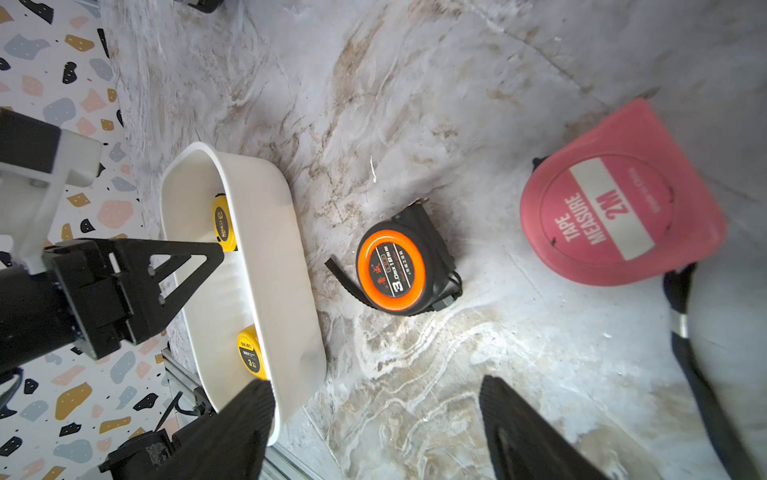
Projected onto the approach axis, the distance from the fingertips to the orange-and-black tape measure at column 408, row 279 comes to 2.5 in.
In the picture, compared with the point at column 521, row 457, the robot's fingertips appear higher.
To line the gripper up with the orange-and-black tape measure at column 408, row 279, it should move 0.6 in to the right and 0.1 in up.
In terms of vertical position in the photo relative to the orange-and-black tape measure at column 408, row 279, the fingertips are further down.
